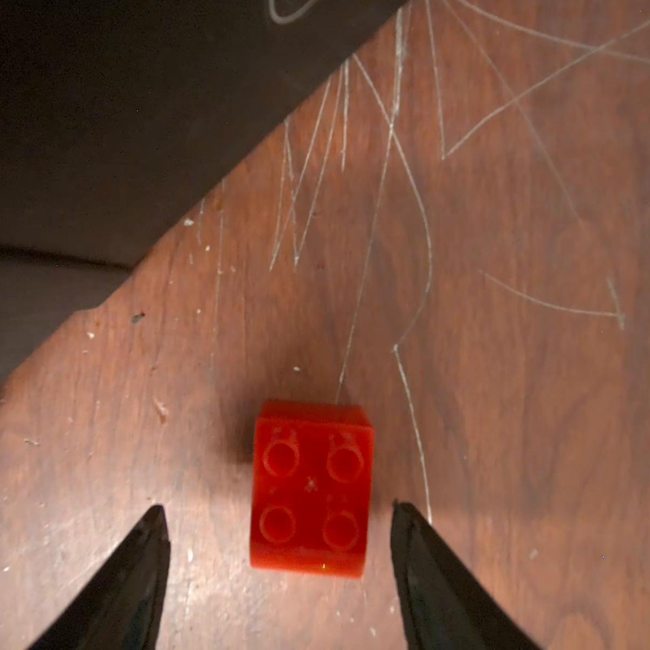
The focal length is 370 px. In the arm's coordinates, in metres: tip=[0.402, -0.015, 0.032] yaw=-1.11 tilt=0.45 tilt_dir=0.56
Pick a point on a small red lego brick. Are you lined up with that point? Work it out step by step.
Small red lego brick: at (310, 490)
Where the gripper would land: (286, 522)
Error right in the picture ≈ 0.007 m
Error up in the picture ≈ 0.007 m
Picture right, in the arm's axes = (cos(yaw), sin(yaw)) = (cos(-1.11), sin(-1.11)) = (0.445, -0.896)
Picture up, in the arm's axes = (-sin(yaw), cos(yaw)) = (0.896, 0.445)
Move = error right * picture right + error up * picture up = 0.007 * (0.445, -0.896) + 0.007 * (0.896, 0.445) = (0.009, -0.003) m
Goal = tip + move = (0.402, -0.015) + (0.009, -0.003) = (0.411, -0.018) m
Distance to move = sqrt(0.009^2 + (-0.003)^2) = 0.009 m
Lined up (within 0.02 m)? 0.009 < 0.02, so yes
